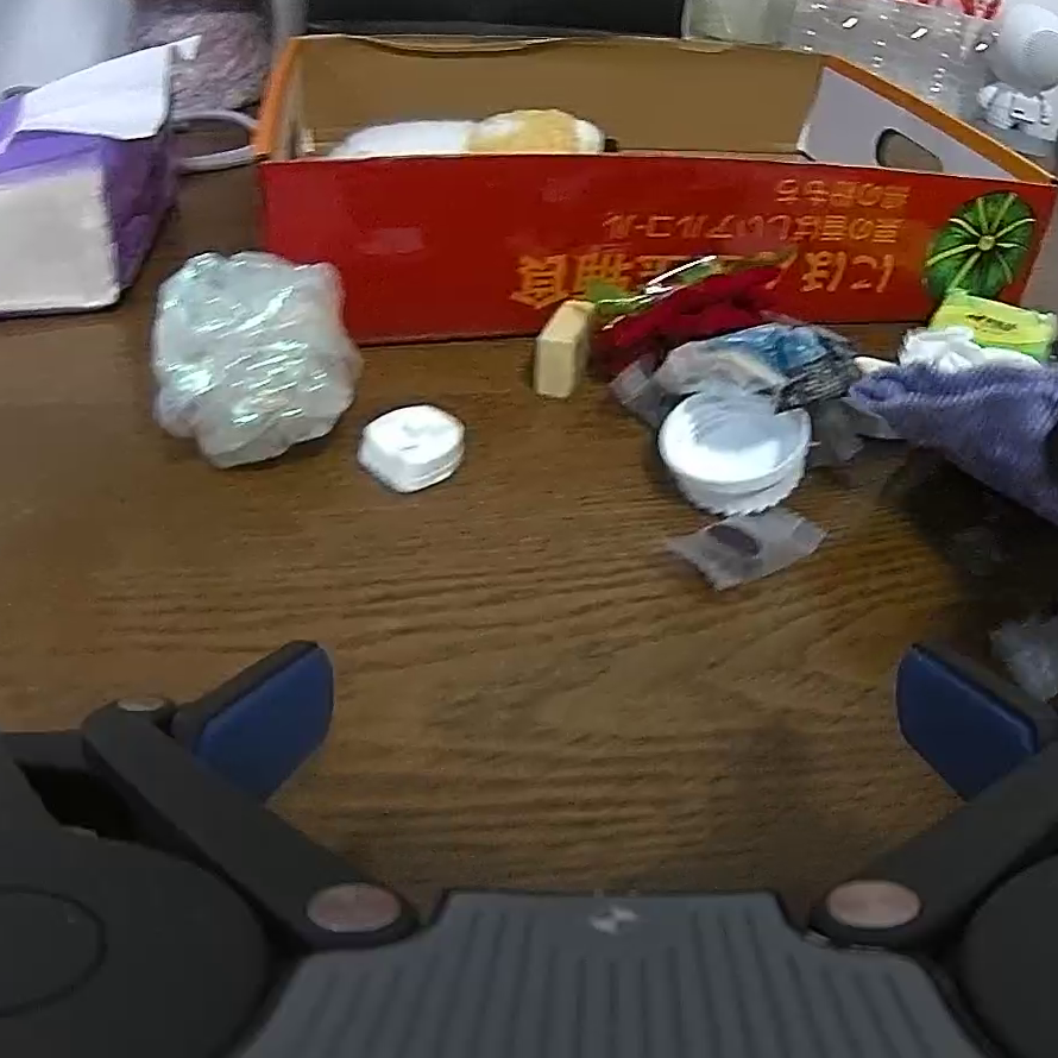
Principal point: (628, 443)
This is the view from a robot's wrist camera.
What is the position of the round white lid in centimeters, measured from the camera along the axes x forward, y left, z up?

(24.6, -3.3, -0.5)

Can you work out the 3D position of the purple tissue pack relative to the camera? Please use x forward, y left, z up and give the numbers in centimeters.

(27.7, 22.3, 8.7)

